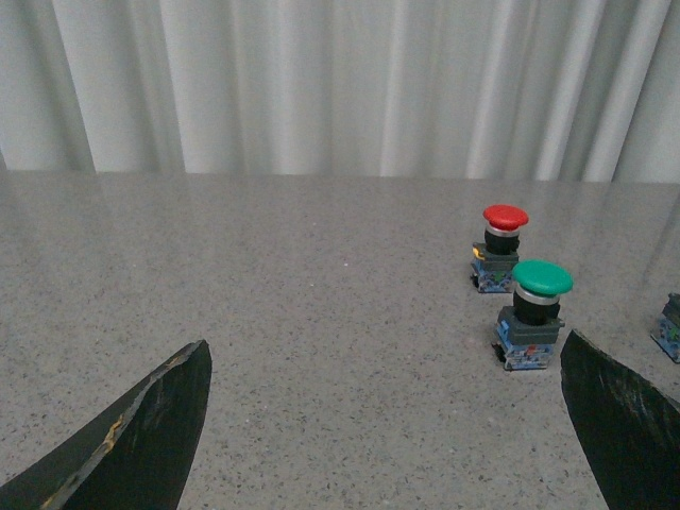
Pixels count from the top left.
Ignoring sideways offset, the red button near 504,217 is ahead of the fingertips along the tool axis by 25.3 cm.
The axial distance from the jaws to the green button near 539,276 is 15.5 cm.
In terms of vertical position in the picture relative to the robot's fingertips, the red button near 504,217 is further up.
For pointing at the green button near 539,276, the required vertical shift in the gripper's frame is down.
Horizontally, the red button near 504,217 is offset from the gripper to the right.
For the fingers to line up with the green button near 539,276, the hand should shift 12.1 cm to the right.
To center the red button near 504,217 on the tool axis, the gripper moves 13.1 cm to the right and 8.1 cm down.
